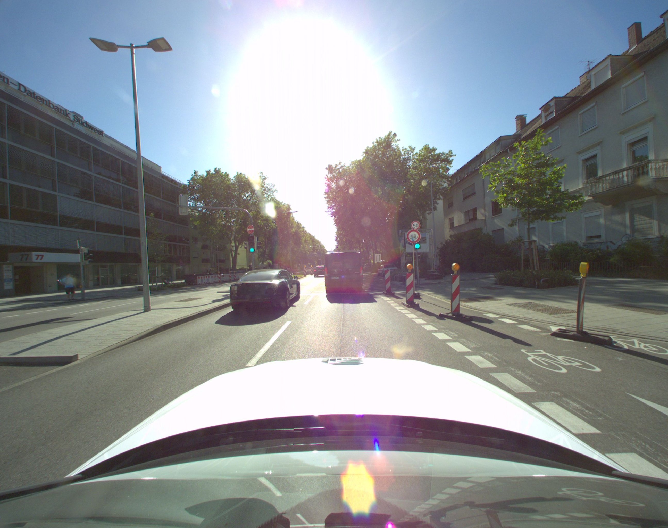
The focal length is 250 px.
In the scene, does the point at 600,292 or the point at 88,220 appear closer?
the point at 600,292

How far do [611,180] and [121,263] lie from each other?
47.1 meters

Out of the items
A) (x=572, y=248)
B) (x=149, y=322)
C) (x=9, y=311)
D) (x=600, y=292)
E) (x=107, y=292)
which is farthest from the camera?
(x=107, y=292)

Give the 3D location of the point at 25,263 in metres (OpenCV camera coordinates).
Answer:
(-27.19, 0.06, 21.68)

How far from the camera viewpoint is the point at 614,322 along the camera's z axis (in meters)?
5.64

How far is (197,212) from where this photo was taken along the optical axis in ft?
125

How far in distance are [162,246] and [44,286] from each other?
11.1 metres

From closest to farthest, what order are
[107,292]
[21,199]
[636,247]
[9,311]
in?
1. [9,311]
2. [636,247]
3. [107,292]
4. [21,199]

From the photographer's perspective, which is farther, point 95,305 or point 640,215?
point 640,215

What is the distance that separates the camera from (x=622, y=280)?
468 inches

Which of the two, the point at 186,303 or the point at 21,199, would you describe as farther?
the point at 21,199

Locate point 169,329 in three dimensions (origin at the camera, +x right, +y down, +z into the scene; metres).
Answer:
(-4.27, 1.67, 6.32)

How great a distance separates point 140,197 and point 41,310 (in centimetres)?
904

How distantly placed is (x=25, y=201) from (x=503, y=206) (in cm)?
3669

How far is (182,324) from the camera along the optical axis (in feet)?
22.5

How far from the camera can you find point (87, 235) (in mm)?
27059

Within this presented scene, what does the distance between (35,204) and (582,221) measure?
153 ft

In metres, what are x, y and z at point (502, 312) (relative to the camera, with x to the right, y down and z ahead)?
(4.80, 1.43, 7.30)

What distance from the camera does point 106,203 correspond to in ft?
97.2

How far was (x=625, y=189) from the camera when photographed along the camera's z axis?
45.8 ft

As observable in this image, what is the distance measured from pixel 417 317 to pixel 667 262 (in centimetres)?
1602

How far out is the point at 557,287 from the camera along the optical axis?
1099 centimetres

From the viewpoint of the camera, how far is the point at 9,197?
20582 mm
